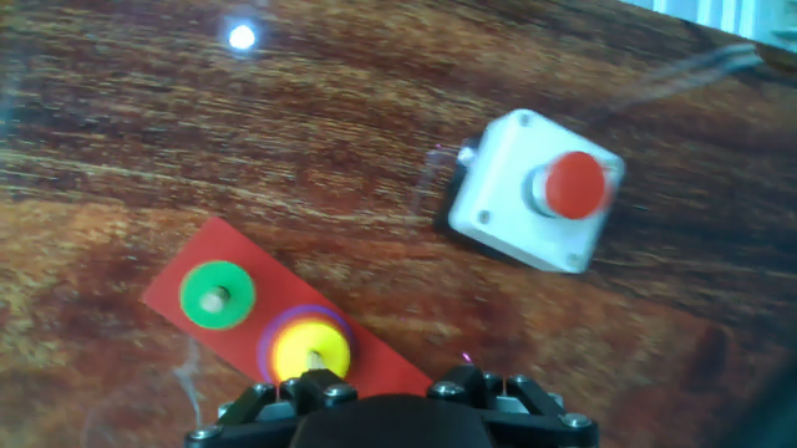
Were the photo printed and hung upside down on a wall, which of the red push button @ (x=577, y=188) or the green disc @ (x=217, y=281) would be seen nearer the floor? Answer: the red push button
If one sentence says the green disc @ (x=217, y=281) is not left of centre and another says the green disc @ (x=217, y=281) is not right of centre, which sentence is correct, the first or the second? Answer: the second
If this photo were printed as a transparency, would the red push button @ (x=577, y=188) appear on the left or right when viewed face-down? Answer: left
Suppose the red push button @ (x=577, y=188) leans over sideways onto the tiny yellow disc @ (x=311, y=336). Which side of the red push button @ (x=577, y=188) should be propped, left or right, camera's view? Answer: left
